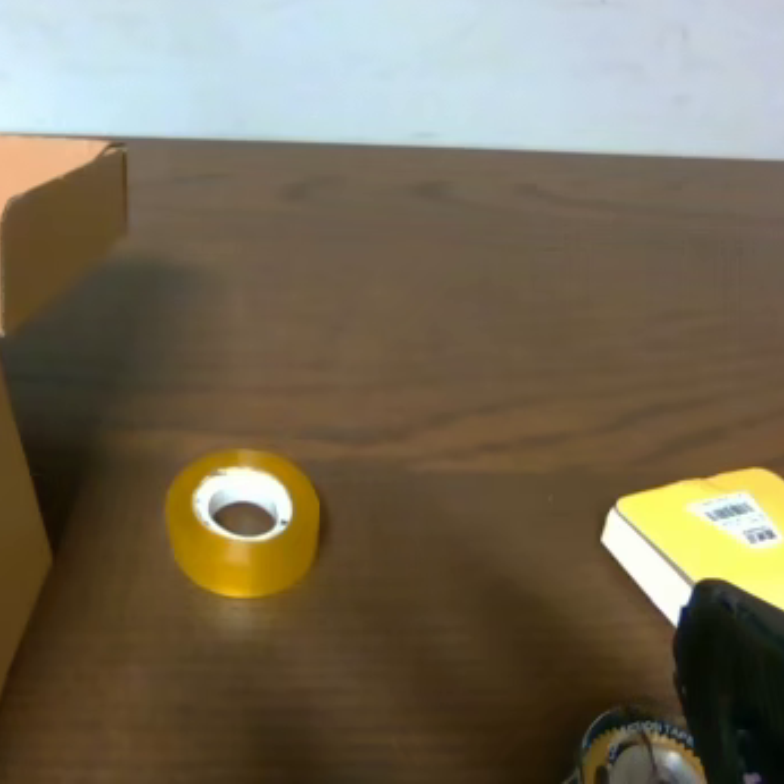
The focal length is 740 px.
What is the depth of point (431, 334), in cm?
38.1
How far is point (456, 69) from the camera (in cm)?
54.5
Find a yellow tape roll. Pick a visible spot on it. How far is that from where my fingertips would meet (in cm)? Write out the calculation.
Where the fingertips would meet: pixel (311, 642), depth ≈ 9.5 cm
Yellow tape roll: pixel (236, 565), depth ≈ 24.9 cm
Ahead = object depth − fingertip depth = 24.9 − 9.5 = 15.4 cm
Right of the fingertips ≈ -2.5 cm
Down from the fingertips ≈ 3.0 cm
Distance = √(ahead² + right² + down²) = √(15.4² + (-2.5)² + 3.0²) = 15.9 cm
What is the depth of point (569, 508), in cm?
29.2
